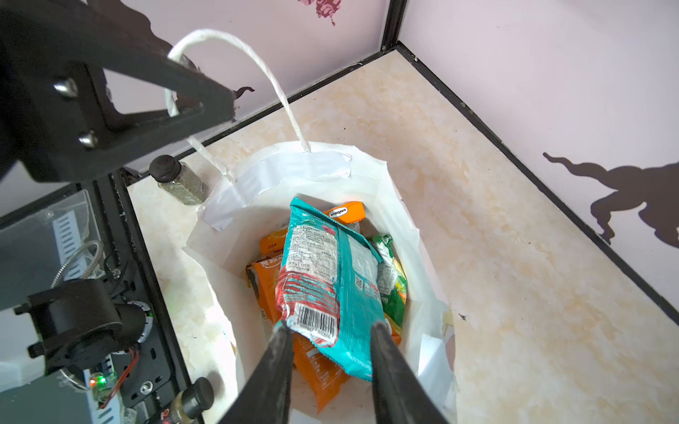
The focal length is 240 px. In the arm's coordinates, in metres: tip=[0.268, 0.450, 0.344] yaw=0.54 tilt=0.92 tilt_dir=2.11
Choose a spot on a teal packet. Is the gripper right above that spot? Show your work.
Teal packet: at (329, 302)
Where the gripper would land: (325, 331)
Gap right in the image ~ 0.003 m
Gap up in the image ~ 0.019 m
Image right, in the arm's axes = (cos(yaw), sin(yaw)) = (cos(0.54), sin(0.54)) = (0.858, 0.514)
Image up, in the arm's axes = (-sin(yaw), cos(yaw)) = (-0.514, 0.858)
Move = gap right * image right + gap up * image up = 0.003 * (0.858, 0.514) + 0.019 * (-0.514, 0.858) = (-0.007, 0.018) m
Target = tip + move = (0.268, 0.450) + (-0.007, 0.018) = (0.261, 0.468) m
Distance to move = sqrt((-0.007)**2 + 0.018**2) = 0.019 m
Lined up (within 0.02 m)? 0.019 < 0.02, so yes
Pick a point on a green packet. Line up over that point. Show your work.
Green packet: at (392, 283)
Where the gripper would land: (325, 331)
Gap right in the image ~ 0.081 m
Gap up in the image ~ 0.045 m
Image right, in the arm's axes = (cos(yaw), sin(yaw)) = (cos(0.54), sin(0.54)) = (0.858, 0.514)
Image up, in the arm's axes = (-sin(yaw), cos(yaw)) = (-0.514, 0.858)
Move = gap right * image right + gap up * image up = 0.081 * (0.858, 0.514) + 0.045 * (-0.514, 0.858) = (0.046, 0.080) m
Target = tip + move = (0.268, 0.450) + (0.046, 0.080) = (0.314, 0.530) m
Distance to move = sqrt(0.046**2 + 0.080**2) = 0.092 m
Already lined up (within 0.02 m)? 0.092 >= 0.02, so no
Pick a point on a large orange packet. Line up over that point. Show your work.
Large orange packet: at (321, 373)
Where the gripper would land: (325, 331)
Gap right in the image ~ -0.003 m
Gap up in the image ~ -0.031 m
Image right, in the arm's axes = (cos(yaw), sin(yaw)) = (cos(0.54), sin(0.54)) = (0.858, 0.514)
Image up, in the arm's axes = (-sin(yaw), cos(yaw)) = (-0.514, 0.858)
Move = gap right * image right + gap up * image up = -0.003 * (0.858, 0.514) + (-0.031) * (-0.514, 0.858) = (0.013, -0.028) m
Target = tip + move = (0.268, 0.450) + (0.013, -0.028) = (0.281, 0.422) m
Distance to move = sqrt(0.013**2 + (-0.028)**2) = 0.031 m
Already lined up (within 0.02 m)? 0.031 >= 0.02, so no
